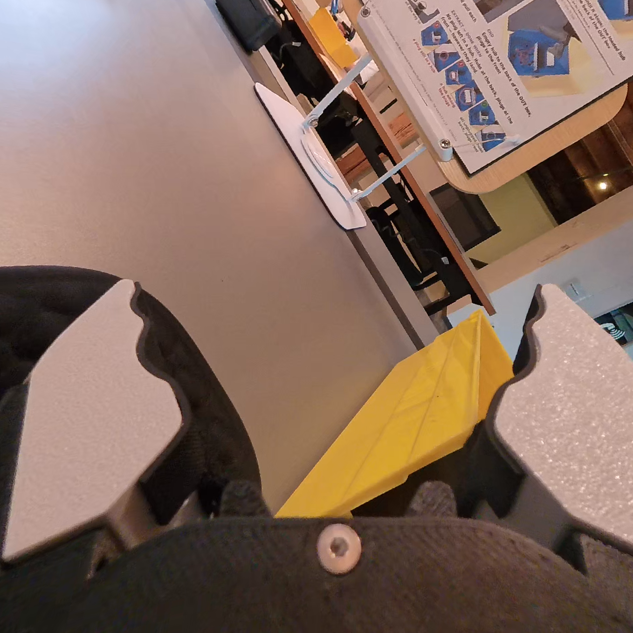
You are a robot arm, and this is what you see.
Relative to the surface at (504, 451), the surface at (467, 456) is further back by 7.9 cm.
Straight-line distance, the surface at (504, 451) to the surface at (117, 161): 21.9 cm.
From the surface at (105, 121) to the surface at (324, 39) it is 197.0 cm.
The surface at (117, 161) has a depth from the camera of 19.9 cm.
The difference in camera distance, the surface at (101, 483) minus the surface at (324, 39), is -166.0 cm.
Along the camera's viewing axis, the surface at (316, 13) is 168.7 cm out.
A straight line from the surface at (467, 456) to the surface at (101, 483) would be 12.6 cm long.
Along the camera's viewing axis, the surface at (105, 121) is 20.6 cm out.
